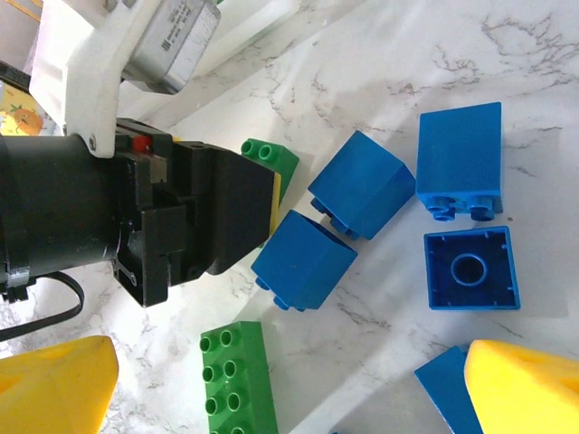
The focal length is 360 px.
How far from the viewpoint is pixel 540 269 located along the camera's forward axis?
0.479ft

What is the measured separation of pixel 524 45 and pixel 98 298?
349 millimetres

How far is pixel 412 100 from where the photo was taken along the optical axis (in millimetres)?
197

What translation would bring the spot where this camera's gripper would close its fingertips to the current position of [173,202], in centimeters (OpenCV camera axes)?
(-4.7, -4.3, 5.0)

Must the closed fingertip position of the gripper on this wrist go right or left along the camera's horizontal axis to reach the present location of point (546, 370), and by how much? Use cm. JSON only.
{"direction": "right", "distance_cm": 5.2}

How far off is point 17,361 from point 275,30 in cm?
27.1

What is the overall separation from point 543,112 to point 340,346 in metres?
0.147

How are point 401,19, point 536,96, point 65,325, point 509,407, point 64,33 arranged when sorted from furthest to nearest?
point 64,33, point 65,325, point 401,19, point 536,96, point 509,407

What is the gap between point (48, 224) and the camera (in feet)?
0.415

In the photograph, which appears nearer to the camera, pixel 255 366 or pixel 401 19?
pixel 255 366

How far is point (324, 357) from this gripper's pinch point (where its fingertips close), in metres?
0.101

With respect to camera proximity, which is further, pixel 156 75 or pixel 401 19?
pixel 401 19

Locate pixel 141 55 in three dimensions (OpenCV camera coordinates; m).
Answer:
(-0.056, -0.063, 0.135)

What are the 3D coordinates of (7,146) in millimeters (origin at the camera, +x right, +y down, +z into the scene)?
(-102, -27, 127)

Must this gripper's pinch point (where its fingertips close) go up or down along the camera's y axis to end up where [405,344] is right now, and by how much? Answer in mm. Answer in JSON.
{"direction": "down", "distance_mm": 23}

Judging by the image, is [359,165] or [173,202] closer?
[173,202]

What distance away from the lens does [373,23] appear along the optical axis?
0.225 metres

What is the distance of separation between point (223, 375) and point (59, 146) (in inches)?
5.42

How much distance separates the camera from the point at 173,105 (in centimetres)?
32.3

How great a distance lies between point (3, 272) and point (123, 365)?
0.177 metres

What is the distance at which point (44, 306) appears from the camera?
354mm

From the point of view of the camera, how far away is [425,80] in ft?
0.643

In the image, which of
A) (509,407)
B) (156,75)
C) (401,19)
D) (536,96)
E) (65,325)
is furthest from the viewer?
(65,325)

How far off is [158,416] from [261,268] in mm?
140

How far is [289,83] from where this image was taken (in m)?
0.252

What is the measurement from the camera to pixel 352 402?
17.3 cm

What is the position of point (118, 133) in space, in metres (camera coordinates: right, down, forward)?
(-0.071, -0.036, 0.147)
